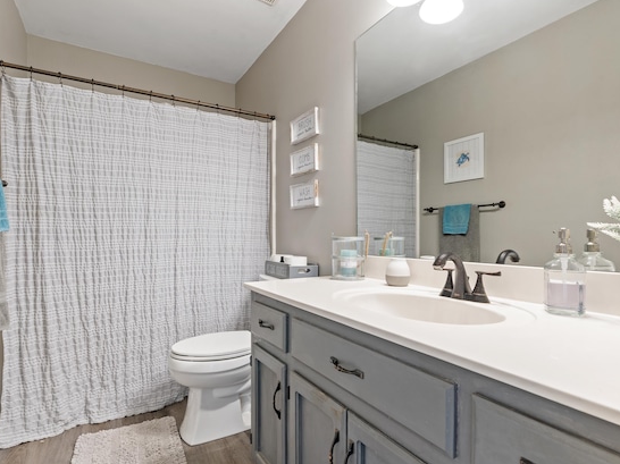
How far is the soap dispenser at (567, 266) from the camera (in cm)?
91.2
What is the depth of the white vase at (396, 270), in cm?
142.1
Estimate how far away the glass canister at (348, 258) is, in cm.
166.4
